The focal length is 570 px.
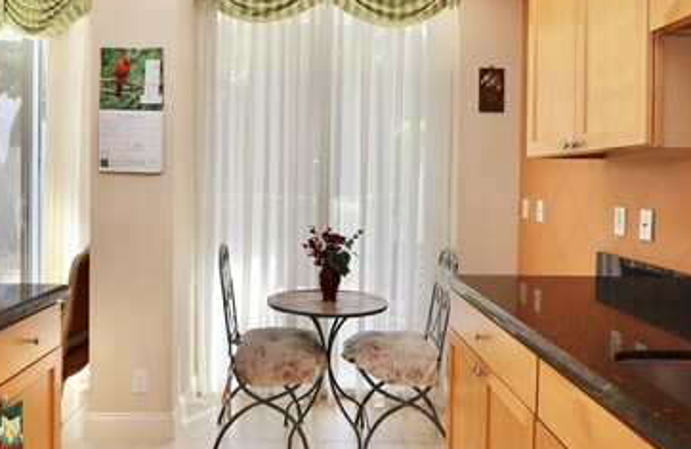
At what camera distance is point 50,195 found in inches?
140

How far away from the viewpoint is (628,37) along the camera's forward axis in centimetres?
171

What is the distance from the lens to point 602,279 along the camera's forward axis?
2275 mm

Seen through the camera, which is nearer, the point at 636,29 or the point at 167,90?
the point at 636,29

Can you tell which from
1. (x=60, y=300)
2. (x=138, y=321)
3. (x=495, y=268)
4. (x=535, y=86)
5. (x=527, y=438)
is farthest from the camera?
(x=495, y=268)

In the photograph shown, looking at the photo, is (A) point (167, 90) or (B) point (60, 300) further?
(A) point (167, 90)

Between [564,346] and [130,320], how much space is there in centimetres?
221

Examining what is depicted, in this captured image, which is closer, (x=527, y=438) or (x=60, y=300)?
(x=527, y=438)

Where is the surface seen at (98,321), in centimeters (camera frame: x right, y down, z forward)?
(-127, 49, 289)

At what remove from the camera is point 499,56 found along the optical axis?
330 centimetres

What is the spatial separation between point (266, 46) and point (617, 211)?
6.77 ft

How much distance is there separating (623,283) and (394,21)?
190 cm

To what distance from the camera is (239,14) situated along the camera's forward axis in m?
3.17

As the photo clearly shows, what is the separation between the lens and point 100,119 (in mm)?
2797

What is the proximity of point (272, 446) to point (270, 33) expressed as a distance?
7.42 ft

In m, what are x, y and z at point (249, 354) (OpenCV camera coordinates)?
(-0.47, 0.61, 2.75)

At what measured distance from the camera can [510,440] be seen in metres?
1.76

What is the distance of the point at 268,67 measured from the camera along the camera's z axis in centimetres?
330

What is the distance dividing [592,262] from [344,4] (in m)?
1.90

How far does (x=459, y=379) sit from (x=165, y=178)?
168cm

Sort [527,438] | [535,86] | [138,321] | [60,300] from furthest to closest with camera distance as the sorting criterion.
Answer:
[138,321] → [535,86] → [60,300] → [527,438]

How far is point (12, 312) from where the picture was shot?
1650 millimetres

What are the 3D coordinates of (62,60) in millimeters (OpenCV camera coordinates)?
(-1796, -1040, 3458)
